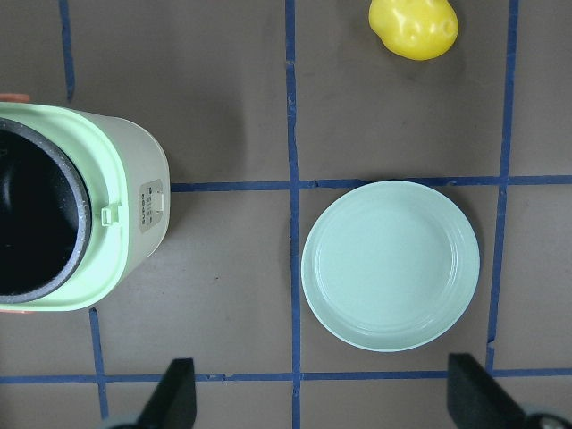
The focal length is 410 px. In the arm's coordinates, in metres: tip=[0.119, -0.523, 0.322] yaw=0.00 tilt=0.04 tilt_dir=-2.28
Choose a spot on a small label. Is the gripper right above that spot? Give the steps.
Small label: pixel (153, 206)
Where the gripper would land: (305, 231)
Gap right in the picture: about -0.142 m
Gap up in the picture: about 0.041 m
Picture right, in the arm's axes = (cos(yaw), sin(yaw)) = (cos(0.00), sin(0.00)) = (1.000, 0.000)
Picture up, in the arm's axes = (-sin(yaw), cos(yaw)) = (0.000, 1.000)
Move = gap right * picture right + gap up * picture up = -0.142 * (1.000, 0.000) + 0.041 * (0.000, 1.000) = (-0.142, 0.041) m
New position = tip + move = (0.119, -0.523) + (-0.142, 0.041) = (-0.023, -0.482) m
Distance to move = sqrt((-0.142)^2 + 0.041^2) = 0.148 m
Lined up (within 0.02 m)? 0.148 >= 0.02, so no
